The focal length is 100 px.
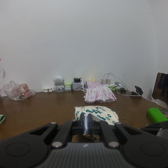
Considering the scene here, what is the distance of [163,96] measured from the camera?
2.276 ft

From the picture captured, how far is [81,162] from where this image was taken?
39 millimetres

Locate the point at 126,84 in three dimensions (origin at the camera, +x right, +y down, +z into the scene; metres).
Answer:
(0.464, 0.002, 0.975)

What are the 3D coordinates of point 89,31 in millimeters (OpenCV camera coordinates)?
(46, -480, 780)

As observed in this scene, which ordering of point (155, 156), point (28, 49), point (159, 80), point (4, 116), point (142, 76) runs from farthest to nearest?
1. point (142, 76)
2. point (159, 80)
3. point (28, 49)
4. point (4, 116)
5. point (155, 156)

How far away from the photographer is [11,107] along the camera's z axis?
0.450 meters

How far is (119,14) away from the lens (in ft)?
2.593

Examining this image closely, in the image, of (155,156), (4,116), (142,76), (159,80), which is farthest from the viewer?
(142,76)

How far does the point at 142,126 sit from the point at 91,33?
0.811 metres

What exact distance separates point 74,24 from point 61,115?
74.7cm

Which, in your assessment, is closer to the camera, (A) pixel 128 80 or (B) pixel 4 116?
(B) pixel 4 116

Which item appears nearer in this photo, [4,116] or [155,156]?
[155,156]

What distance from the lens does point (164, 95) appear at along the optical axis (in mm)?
692

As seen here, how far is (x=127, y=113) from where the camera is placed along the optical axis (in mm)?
383

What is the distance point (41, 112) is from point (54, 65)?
18.35 inches

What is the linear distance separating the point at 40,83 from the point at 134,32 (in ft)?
3.650

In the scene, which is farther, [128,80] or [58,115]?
[128,80]

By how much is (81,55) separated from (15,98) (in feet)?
2.075

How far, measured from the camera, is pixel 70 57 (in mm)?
795

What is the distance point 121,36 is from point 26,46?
0.904 m

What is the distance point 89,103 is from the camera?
1.693 feet

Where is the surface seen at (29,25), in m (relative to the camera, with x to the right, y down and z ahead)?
(-0.480, -0.538, 0.637)

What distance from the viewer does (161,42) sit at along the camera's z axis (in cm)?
90.4
